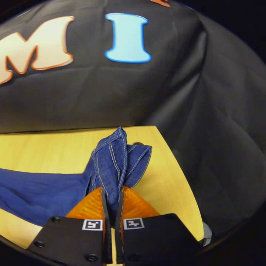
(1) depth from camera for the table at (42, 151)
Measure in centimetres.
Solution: 23.4 centimetres.
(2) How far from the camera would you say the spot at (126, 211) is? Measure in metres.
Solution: 0.077 metres from the camera.
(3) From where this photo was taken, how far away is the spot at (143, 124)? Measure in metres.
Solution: Close to 0.396 metres.
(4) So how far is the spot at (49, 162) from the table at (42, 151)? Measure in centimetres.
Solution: Best guess: 4.9 centimetres.
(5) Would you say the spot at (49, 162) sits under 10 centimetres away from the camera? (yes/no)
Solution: No.
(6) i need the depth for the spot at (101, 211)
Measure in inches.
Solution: Maybe 2.9 inches.
